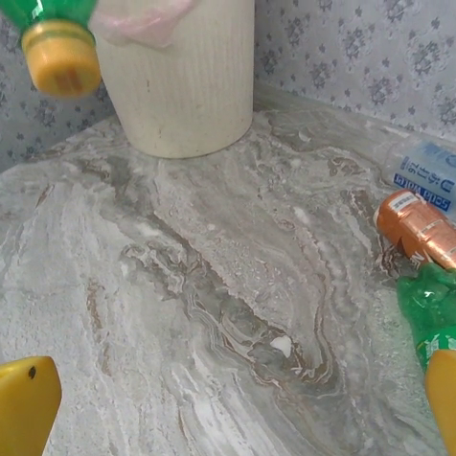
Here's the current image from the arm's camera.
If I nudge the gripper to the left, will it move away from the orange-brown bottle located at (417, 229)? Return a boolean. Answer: true
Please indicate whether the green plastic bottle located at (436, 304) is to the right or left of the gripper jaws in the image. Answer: right
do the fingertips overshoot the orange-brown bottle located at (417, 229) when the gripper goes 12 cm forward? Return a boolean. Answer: false
